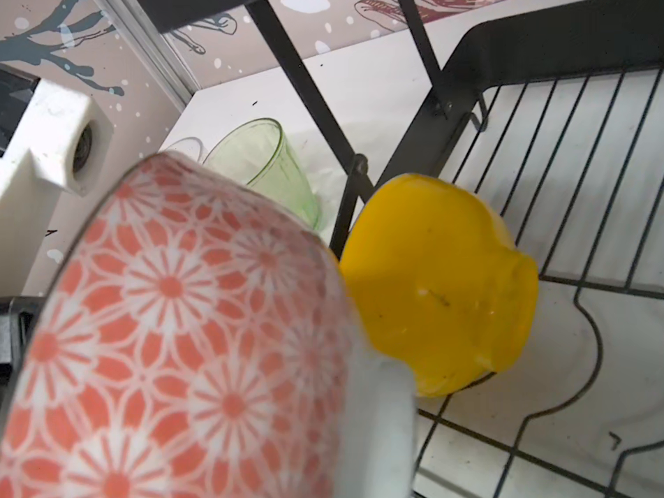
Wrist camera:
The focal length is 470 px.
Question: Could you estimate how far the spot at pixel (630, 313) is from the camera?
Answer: About 28.4 centimeters

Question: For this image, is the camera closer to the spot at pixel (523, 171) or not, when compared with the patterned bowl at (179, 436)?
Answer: No

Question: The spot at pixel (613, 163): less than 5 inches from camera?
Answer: No

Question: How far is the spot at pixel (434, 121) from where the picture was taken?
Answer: About 35.6 centimeters

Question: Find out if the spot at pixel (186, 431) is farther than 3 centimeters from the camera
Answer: Yes

